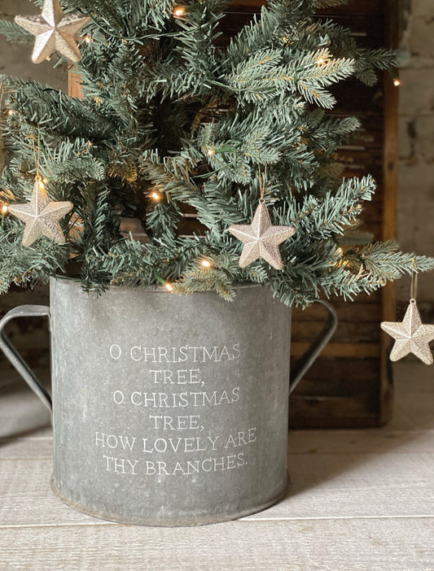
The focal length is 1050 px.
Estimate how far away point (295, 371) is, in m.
1.01
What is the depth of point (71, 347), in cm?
91.5
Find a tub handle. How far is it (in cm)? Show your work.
Position in the image: (313, 346)
Opposite edges: (289, 393), (334, 310)
Size in pixels = √((334 - 289)² + (393 - 310)²) = 94 px
True size ≈ 9.0 cm
Distance = focal length · true size / size in pixels = 1050 · 9.0 / 94 = 100.5 cm
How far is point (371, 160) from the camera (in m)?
1.13
